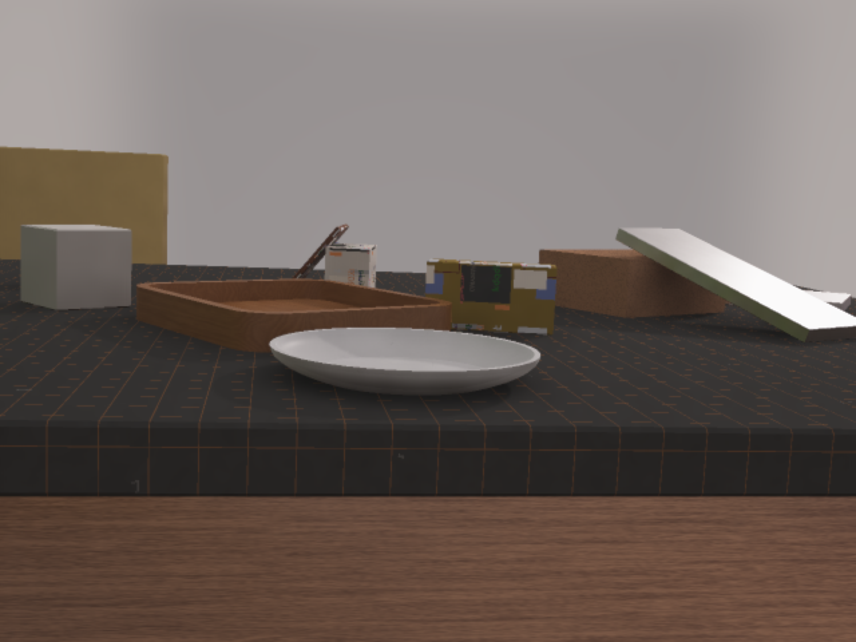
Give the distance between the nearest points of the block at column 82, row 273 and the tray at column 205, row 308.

1.6 inches.

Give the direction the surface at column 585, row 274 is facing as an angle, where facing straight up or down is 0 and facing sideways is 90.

90°.

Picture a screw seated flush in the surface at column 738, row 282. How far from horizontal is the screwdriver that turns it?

73°.

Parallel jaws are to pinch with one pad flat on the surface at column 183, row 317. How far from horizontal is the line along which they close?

0°.

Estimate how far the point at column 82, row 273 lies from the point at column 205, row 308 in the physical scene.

6.0 inches.

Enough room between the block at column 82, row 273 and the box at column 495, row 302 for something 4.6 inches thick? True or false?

True.

